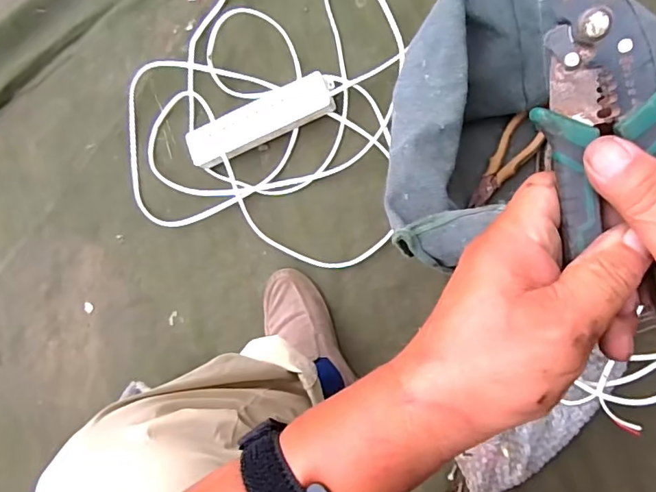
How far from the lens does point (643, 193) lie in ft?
0.607

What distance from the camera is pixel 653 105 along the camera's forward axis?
19.1 cm

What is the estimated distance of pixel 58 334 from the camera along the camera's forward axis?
2.822 ft

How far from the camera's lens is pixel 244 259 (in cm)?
77.5

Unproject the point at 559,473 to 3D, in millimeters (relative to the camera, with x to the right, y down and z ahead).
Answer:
(312, 308, 651)

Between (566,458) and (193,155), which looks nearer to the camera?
(566,458)

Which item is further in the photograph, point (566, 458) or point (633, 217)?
point (566, 458)

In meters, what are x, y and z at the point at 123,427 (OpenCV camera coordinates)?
(-0.123, 0.109, 0.306)

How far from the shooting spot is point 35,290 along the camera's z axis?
2.847ft

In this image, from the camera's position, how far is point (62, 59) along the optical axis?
0.855m

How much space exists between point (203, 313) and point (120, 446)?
0.510m

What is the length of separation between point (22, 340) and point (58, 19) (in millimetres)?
547

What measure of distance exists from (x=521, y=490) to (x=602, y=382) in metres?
0.191

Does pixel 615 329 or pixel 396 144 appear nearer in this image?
pixel 615 329

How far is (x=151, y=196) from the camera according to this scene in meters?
0.830

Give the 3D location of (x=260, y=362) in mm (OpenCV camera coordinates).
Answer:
(-69, 120, 514)

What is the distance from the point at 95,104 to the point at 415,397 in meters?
0.826

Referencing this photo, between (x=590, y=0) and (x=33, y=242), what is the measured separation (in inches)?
35.53

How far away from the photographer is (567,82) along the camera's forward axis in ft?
0.675

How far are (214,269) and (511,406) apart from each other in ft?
2.133

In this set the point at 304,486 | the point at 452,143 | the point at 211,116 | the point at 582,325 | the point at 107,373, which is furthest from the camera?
the point at 107,373

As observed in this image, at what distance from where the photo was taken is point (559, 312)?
187 millimetres

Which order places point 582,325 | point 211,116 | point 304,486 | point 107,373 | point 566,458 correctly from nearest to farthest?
point 582,325 < point 304,486 < point 566,458 < point 211,116 < point 107,373
